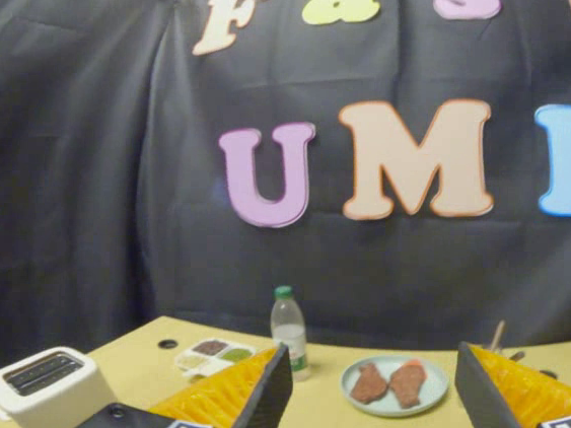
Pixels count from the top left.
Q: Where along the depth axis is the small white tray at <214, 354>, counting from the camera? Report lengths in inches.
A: 26.5 inches.
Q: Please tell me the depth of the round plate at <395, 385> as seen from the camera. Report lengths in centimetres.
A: 50.0 centimetres.
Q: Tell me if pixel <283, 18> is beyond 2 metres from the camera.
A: No.
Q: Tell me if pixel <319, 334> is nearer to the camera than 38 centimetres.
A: No.
